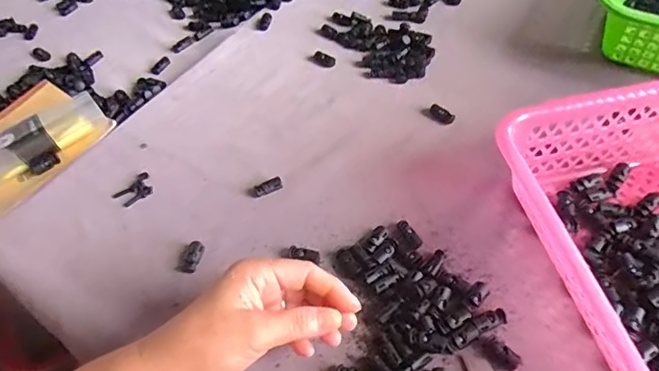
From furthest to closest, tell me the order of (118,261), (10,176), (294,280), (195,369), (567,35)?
(567,35) > (10,176) > (118,261) > (294,280) > (195,369)

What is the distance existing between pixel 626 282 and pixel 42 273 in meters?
0.502

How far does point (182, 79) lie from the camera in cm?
59.8

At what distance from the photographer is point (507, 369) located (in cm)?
35.9

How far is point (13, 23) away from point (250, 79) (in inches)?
16.20

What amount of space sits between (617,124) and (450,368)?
26.7 centimetres

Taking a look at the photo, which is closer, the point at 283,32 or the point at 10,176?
the point at 10,176

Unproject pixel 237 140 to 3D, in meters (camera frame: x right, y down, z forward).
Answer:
(-0.098, -0.048, 0.517)

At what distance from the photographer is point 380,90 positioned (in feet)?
1.844

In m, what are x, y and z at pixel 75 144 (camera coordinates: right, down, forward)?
(-0.279, -0.045, 0.533)

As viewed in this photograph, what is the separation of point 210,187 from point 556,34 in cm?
46.3

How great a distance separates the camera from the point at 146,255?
17.25 inches

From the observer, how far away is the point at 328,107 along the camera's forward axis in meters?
0.551

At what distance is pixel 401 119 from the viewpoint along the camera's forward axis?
531mm

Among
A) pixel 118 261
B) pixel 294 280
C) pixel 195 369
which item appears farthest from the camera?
pixel 118 261

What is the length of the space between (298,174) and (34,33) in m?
0.506

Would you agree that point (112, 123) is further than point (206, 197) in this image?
Yes

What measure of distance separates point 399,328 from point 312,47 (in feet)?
1.243

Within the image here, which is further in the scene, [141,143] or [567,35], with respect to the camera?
[567,35]

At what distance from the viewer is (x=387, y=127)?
1.719 feet

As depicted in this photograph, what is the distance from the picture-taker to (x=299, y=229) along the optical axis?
444 mm

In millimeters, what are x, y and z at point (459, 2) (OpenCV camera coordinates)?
(176, -249, 660)

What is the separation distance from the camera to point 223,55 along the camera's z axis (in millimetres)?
623
